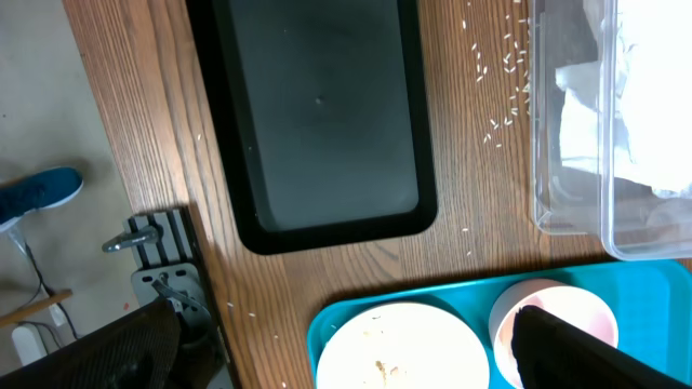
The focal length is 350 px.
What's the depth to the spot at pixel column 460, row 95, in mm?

339 mm.

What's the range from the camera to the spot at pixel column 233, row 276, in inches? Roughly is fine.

15 in.

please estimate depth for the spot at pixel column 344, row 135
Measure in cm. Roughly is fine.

35 cm.

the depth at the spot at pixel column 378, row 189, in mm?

359 mm.

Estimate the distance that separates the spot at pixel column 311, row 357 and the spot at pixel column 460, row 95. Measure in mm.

318 mm.

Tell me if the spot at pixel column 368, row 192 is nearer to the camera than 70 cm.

Yes.

